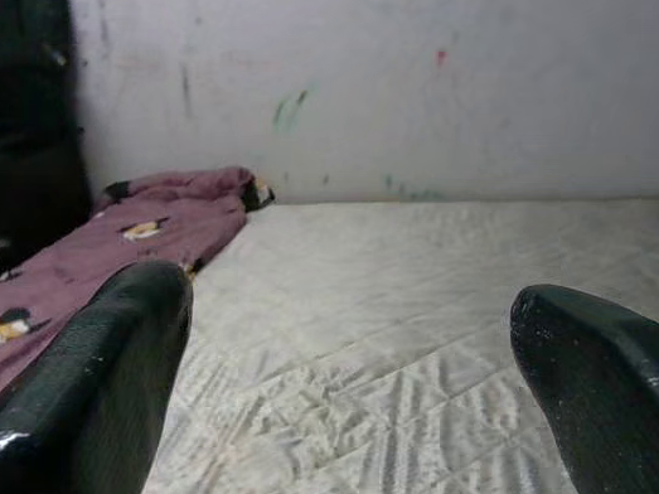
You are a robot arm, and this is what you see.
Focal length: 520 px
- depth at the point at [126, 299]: 0.079 m
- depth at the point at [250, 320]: 0.913 m
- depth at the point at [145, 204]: 1.487 m
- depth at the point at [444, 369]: 0.741 m
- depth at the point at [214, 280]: 1.085 m
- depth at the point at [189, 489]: 0.570 m
